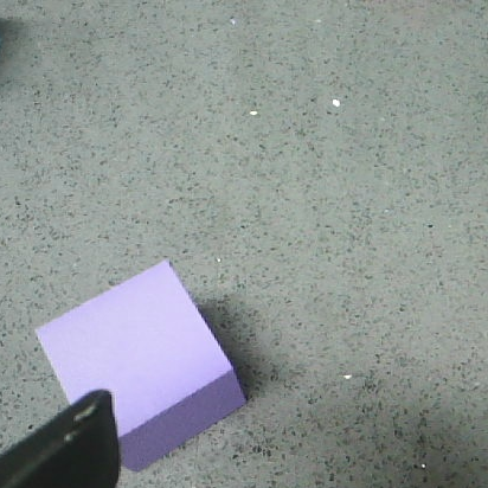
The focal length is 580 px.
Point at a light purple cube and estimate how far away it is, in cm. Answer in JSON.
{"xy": [140, 342], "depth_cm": 24.2}
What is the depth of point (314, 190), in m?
0.35
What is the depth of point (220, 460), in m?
0.28
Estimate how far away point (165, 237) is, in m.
0.33
